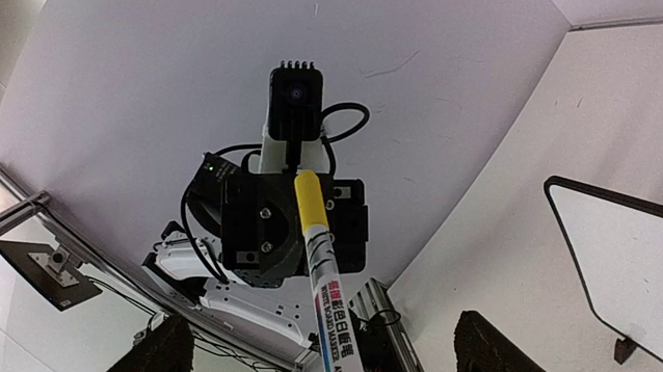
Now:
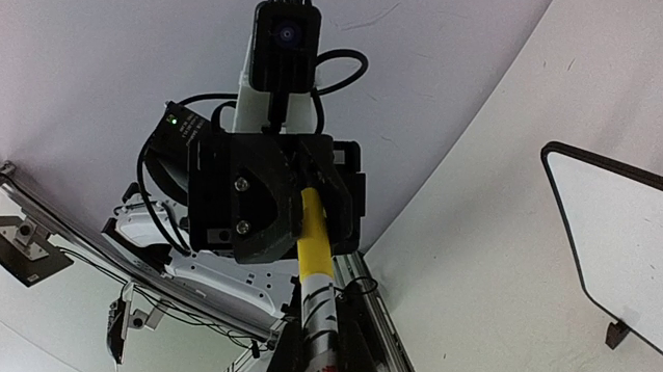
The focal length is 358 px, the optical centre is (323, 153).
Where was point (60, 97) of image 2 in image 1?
[98, 133]
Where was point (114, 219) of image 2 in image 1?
[154, 254]
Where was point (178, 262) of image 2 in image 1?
[212, 294]
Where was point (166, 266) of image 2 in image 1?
[201, 298]
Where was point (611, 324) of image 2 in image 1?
[618, 341]
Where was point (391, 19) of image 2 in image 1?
[411, 65]
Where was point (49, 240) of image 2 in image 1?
[79, 269]
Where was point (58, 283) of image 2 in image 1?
[82, 311]
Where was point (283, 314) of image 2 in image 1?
[310, 343]
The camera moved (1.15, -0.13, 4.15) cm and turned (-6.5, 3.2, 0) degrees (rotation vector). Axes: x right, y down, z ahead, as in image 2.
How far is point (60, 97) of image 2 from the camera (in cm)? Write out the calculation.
Match in image 1: (98, 133)
Lens distortion: too large to triangulate
Depth: about 55.1 cm
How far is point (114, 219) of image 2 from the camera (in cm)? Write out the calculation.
Match in image 1: (154, 254)
Lens distortion: too large to triangulate
Depth: about 43.1 cm
